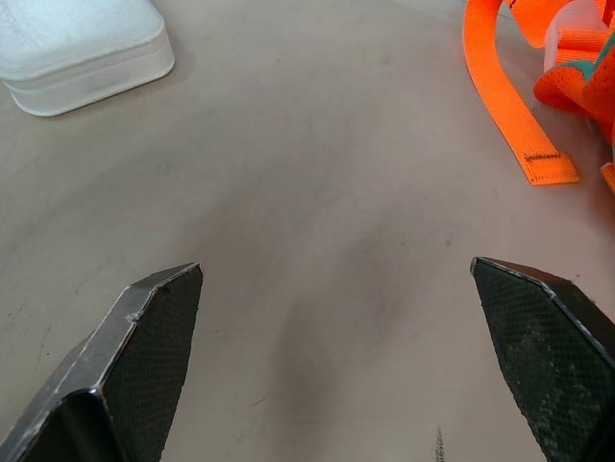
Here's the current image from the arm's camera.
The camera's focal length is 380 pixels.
Okay, pixel 298,334 versus pixel 448,197: which one's closer to the camera?
pixel 298,334

Which of pixel 282,258 and pixel 592,336 is at the greater distance from the camera?
pixel 282,258

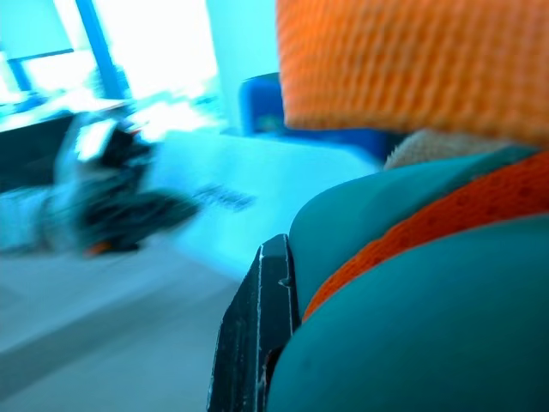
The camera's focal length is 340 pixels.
Which of pixel 388,27 and pixel 533,224 is at the greater distance from the camera?
pixel 388,27

